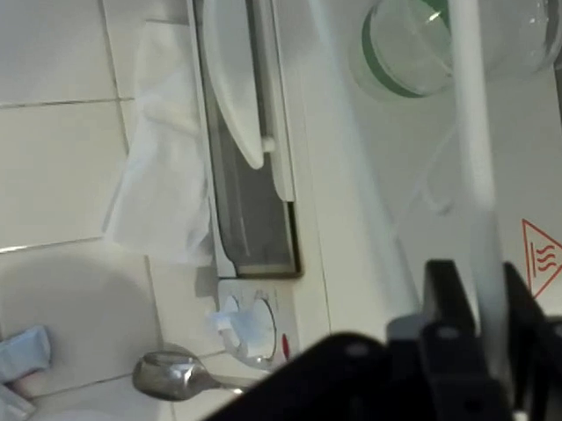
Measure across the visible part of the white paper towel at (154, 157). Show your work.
True size ≈ 19.8 cm
Edges: (149, 22), (158, 259)
Size in pixels = √((158 − 149)² + (259 − 22)²) = 237 px
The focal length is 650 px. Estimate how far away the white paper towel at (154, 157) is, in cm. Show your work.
Distance from the camera = focal length × true size ÷ size in pixels = 650 × 19.8 ÷ 237 = 54.3 cm
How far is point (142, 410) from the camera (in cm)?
51.8
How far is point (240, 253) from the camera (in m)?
0.48
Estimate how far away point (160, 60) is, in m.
0.54
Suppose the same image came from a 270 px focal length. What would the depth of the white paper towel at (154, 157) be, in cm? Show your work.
Distance from the camera = focal length × true size ÷ size in pixels = 270 × 19.8 ÷ 237 = 22.6 cm
